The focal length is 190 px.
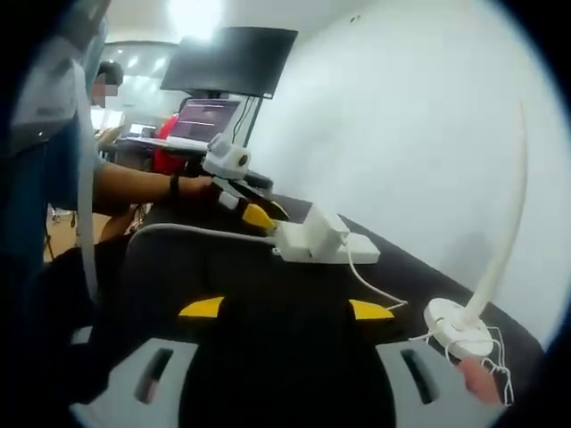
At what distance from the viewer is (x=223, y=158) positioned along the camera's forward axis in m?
0.296

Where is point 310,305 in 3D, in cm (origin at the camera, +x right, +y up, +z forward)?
(2.3, -8.9, 17.2)

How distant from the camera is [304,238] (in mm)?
265

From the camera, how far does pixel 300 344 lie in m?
0.121

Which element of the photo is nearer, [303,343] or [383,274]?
[303,343]

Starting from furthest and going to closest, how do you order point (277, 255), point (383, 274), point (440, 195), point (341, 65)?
point (341, 65) → point (440, 195) → point (383, 274) → point (277, 255)

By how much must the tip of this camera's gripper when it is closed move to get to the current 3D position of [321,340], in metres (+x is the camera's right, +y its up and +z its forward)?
(0.018, -0.048, 0.002)

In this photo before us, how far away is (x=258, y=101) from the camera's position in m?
2.292

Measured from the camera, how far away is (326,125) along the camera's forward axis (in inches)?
39.86

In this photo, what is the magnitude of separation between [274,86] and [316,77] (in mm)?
891

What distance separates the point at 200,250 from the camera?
0.201 metres

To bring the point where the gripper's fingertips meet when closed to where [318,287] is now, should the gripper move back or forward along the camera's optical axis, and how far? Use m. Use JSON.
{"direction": "forward", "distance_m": 0.078}

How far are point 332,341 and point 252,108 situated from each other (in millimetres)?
2772

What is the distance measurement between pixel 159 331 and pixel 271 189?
4.743 feet

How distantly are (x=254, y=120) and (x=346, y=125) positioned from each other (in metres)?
1.861

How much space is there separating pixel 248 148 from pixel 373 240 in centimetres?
219.1

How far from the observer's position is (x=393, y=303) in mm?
201

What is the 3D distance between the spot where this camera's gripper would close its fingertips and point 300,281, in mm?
83

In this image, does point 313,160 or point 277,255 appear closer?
point 277,255

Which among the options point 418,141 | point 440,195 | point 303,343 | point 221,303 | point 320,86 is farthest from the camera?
point 320,86

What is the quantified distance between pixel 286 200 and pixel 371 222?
34.8cm

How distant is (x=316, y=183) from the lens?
3.369 ft

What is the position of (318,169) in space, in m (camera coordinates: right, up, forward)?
(0.176, 0.257, 1.027)

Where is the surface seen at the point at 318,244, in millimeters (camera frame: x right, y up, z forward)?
(40, -36, 228)

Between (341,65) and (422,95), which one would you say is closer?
(422,95)

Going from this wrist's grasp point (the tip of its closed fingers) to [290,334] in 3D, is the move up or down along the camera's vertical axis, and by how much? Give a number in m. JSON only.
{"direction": "down", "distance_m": 0.040}

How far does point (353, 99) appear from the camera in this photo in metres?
0.828
